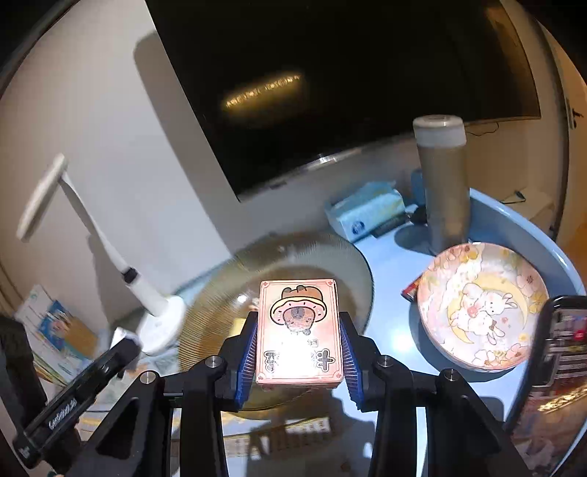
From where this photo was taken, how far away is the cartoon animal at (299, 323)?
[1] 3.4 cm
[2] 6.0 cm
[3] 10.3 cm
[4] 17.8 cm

3

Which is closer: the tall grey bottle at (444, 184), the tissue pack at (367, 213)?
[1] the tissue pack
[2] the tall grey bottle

2

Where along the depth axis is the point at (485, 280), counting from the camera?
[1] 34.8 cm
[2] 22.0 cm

2

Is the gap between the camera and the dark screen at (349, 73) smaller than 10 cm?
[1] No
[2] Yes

1

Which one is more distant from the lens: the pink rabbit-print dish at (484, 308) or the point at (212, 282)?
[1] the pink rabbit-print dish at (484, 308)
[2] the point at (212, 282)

2

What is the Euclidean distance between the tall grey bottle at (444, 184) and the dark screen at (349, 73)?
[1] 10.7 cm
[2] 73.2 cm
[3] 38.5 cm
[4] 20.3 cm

4

